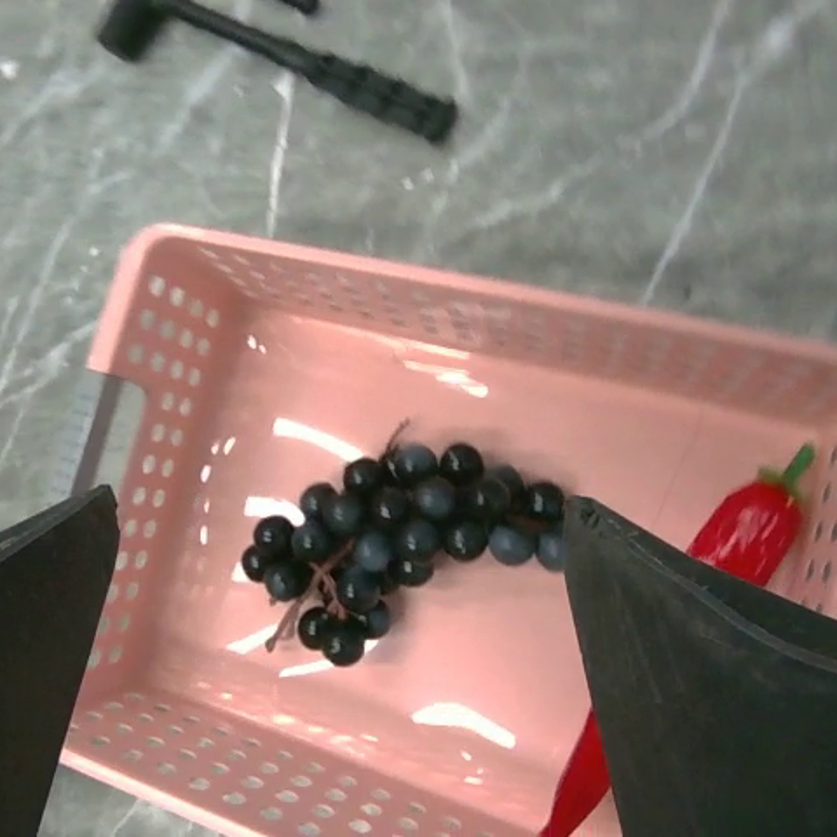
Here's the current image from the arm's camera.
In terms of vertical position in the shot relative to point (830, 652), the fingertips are further up.
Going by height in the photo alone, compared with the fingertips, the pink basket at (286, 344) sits higher.
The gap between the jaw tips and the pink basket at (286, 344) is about 228mm.
